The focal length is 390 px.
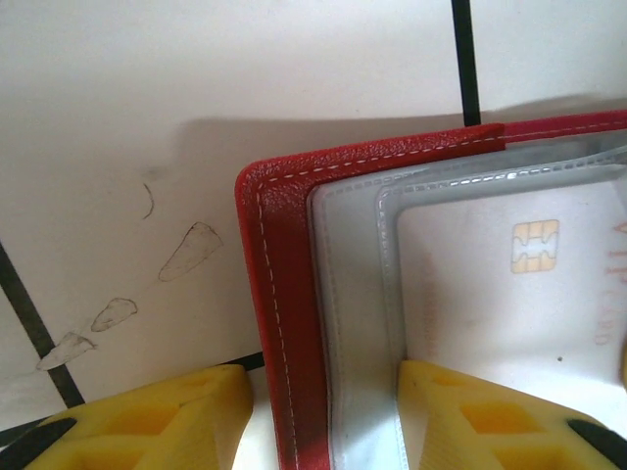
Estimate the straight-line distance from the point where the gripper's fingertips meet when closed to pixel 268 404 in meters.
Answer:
0.014

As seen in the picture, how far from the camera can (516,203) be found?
80 mm

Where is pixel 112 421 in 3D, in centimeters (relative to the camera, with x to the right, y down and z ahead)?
(-3.4, 3.2, 6.6)

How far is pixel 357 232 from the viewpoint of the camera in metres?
0.078

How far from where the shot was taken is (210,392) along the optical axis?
0.243 ft

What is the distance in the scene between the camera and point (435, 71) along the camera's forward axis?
3.09 inches

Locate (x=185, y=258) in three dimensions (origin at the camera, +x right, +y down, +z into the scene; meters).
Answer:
(-0.026, 0.004, 0.080)

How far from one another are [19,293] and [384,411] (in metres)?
0.083

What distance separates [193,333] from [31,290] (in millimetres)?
33

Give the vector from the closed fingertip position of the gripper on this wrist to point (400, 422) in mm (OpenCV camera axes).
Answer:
(20, 11, 1)

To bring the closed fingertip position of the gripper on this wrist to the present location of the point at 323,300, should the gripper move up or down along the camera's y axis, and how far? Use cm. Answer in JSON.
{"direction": "up", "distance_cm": 2.1}

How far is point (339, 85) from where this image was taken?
76 mm

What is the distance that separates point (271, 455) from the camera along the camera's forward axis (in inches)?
3.87

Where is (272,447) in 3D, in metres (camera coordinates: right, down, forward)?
(-0.010, 0.053, 0.098)

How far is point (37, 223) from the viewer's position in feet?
0.240

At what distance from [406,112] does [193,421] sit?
0.232 feet

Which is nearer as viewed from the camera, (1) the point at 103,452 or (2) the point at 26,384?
(1) the point at 103,452

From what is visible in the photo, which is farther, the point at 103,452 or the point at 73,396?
the point at 73,396

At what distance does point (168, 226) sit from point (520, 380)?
90mm

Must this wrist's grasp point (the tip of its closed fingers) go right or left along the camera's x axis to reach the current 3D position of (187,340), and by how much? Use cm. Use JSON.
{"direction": "left", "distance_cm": 2.9}

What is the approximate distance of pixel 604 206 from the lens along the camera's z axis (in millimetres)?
84

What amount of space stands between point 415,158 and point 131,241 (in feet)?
0.194

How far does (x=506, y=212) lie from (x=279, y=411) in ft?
0.217

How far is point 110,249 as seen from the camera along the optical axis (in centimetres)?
7.7

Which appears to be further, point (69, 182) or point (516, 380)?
point (516, 380)
